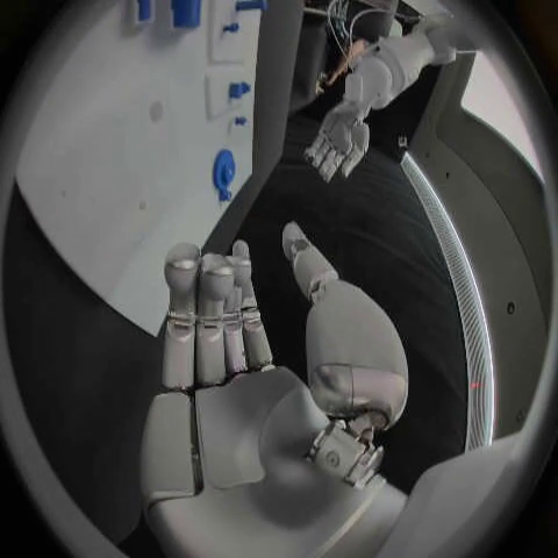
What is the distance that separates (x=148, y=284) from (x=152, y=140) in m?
0.137

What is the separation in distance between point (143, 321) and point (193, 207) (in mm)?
152

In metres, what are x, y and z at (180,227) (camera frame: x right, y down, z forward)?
(-0.137, -0.060, 0.200)

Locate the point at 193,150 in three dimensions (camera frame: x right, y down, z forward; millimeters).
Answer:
(-109, -138, 168)

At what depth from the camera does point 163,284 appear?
195mm

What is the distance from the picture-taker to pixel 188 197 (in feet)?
0.640

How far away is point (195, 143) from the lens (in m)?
0.167

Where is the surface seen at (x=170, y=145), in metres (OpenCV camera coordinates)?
(-0.117, -0.119, 0.128)

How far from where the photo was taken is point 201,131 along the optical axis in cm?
16.7

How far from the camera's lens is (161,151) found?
4.71 inches

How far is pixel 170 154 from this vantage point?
0.438 ft

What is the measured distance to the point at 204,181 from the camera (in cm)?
21.8

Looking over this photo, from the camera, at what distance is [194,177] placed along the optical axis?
19.3cm

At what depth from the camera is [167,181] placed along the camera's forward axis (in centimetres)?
14.7
